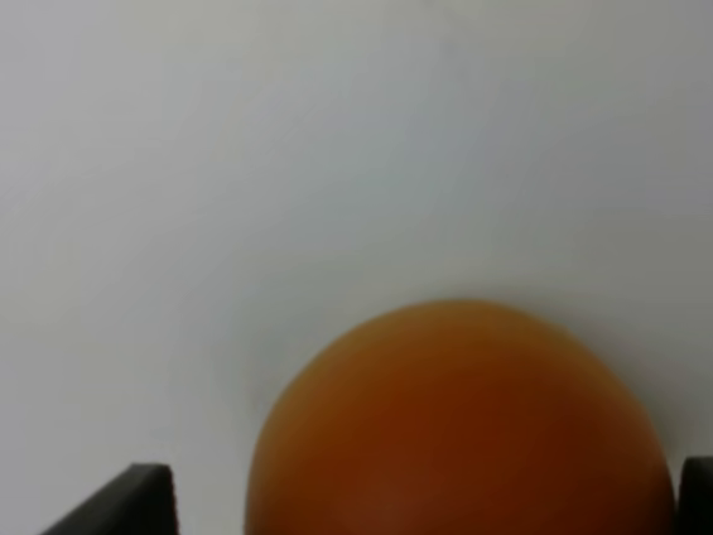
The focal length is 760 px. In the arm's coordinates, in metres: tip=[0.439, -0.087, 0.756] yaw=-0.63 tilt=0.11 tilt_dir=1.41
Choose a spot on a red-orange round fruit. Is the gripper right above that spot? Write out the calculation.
Red-orange round fruit: at (459, 456)
Going straight down, the gripper lands at: (431, 503)
Error right in the picture ≈ 0.004 m
Error up in the picture ≈ 0.017 m
Picture right, in the arm's axes = (cos(yaw), sin(yaw)) = (cos(-0.63), sin(-0.63)) = (0.808, -0.589)
Picture up, in the arm's axes = (-sin(yaw), cos(yaw)) = (0.589, 0.808)
Move = error right × picture right + error up × picture up = 0.004 × (0.808, -0.589) + 0.017 × (0.589, 0.808) = (0.013, 0.011) m
New position = tip + move = (0.439, -0.087) + (0.013, 0.011) = (0.452, -0.076) m
Distance to move = √(0.013² + 0.011²) = 0.017 m
Lined up (within 0.02 m)? 0.017 < 0.02, so yes
